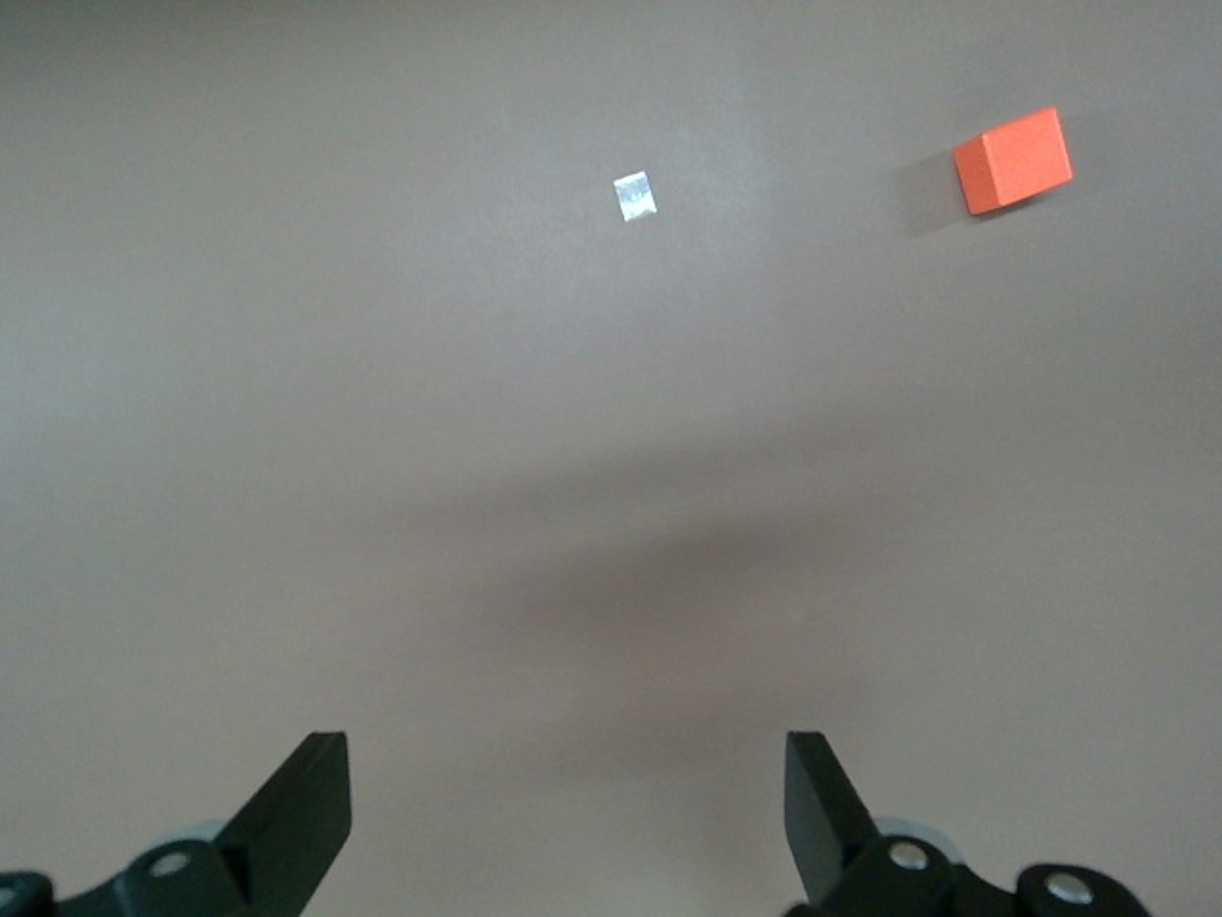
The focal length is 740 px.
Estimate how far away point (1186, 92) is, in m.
0.512
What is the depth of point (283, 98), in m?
0.529
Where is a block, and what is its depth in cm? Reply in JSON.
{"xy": [1016, 161], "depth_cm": 48.5}
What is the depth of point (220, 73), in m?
0.527
